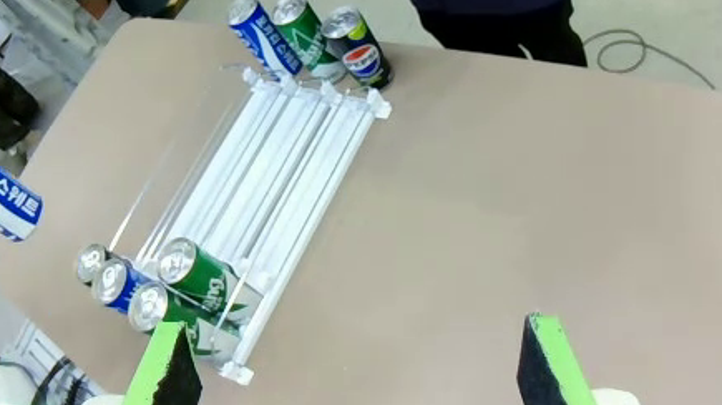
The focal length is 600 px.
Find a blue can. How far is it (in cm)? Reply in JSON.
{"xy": [249, 19], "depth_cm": 77.5}
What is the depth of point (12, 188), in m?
0.474
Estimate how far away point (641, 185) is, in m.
0.573
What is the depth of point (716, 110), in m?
0.579
